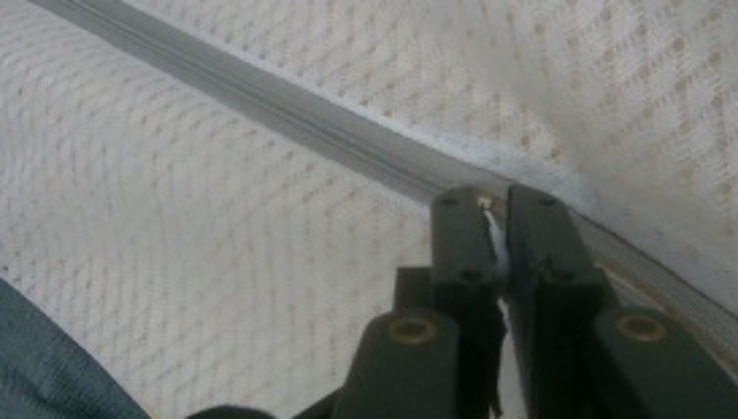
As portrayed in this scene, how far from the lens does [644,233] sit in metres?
0.119

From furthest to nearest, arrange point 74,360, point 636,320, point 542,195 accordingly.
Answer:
point 74,360, point 542,195, point 636,320

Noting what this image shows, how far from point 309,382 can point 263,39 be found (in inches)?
4.11

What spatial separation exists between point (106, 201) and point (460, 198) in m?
0.136

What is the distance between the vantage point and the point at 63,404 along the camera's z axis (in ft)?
0.852

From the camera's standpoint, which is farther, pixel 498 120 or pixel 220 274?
pixel 220 274

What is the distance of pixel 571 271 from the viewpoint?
7.6 cm

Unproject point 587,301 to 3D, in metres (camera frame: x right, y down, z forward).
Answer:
(0.028, 0.012, 0.073)

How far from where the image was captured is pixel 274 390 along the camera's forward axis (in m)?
0.168

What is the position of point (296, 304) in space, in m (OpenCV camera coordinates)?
(-0.020, 0.026, 0.168)

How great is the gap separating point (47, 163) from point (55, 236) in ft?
0.080

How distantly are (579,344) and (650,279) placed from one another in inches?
2.02

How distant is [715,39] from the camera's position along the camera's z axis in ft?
0.338

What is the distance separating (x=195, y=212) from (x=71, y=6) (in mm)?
103

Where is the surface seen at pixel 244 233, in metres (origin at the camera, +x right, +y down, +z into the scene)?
(-0.035, 0.007, 0.176)

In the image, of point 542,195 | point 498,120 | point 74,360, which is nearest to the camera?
point 542,195

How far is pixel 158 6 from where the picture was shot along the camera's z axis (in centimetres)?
20.9

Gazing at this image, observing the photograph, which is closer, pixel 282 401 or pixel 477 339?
pixel 477 339

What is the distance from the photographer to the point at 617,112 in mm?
115

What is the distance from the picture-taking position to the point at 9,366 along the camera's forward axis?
10.52 inches

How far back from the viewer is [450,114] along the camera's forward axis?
15.4 cm

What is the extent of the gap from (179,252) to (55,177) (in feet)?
0.184
